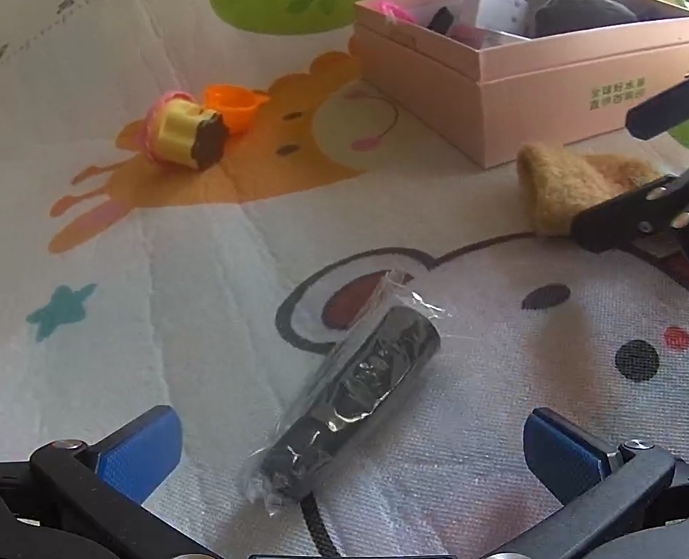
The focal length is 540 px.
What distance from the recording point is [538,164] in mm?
231

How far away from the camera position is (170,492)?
166 mm

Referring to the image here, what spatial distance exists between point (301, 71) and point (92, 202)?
217mm

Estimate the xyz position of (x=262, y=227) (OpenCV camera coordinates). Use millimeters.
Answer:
(-44, -28, 286)

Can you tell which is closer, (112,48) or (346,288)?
(346,288)

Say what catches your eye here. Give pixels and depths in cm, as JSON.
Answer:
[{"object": "colourful play mat", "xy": [177, 254], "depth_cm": 28.1}]

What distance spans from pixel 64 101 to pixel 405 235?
39.0 centimetres

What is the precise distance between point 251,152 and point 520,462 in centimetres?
28.1

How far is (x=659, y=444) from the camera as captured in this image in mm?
145

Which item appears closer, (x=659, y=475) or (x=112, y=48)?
(x=659, y=475)

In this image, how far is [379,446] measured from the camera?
0.170m

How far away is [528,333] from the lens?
195 mm

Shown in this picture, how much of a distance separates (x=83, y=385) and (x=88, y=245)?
0.419 feet

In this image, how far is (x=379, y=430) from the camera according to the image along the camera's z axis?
0.573 ft

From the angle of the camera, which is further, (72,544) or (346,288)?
(346,288)

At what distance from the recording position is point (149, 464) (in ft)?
0.372

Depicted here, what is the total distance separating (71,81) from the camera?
0.448 meters

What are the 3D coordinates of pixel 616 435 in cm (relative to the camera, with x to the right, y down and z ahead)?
(8.8, 5.0, 15.2)
